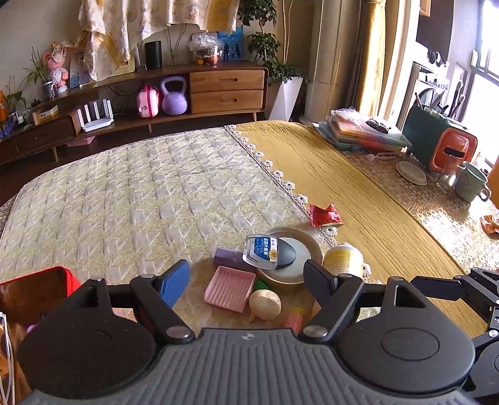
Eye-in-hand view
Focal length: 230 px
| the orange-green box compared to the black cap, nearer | black cap |
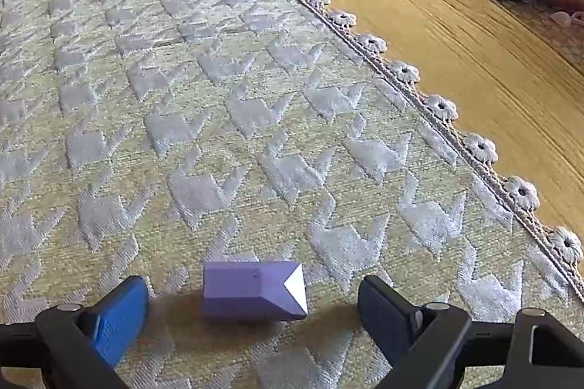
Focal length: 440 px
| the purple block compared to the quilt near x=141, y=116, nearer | purple block |
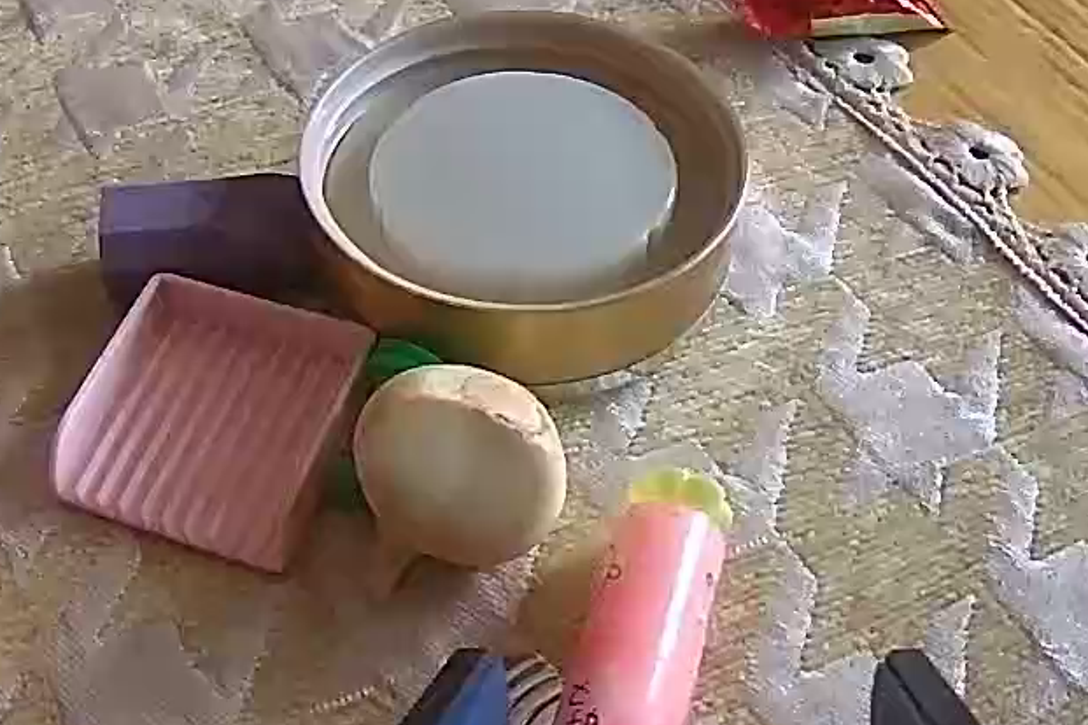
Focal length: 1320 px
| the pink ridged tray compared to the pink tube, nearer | pink tube |
